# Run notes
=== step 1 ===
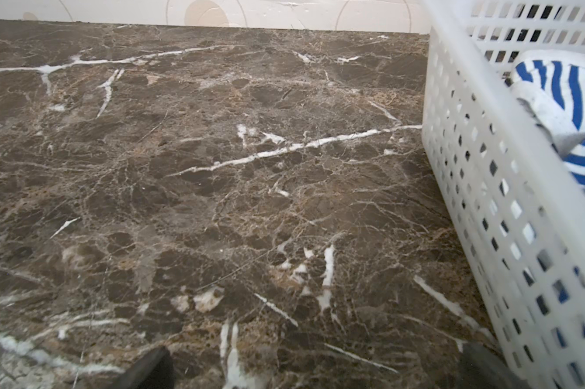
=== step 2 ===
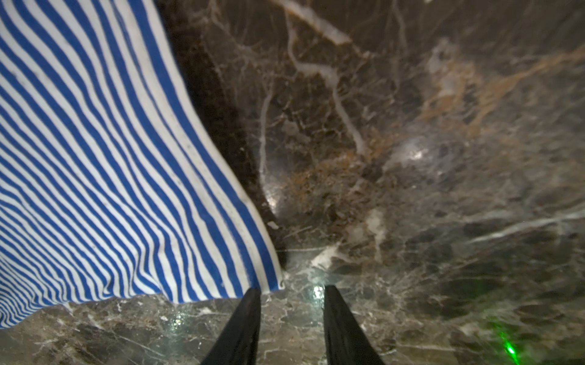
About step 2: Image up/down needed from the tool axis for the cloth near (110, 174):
Up
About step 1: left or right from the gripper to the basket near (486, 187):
Right
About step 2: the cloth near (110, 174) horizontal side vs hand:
Left
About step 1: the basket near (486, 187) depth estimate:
142mm
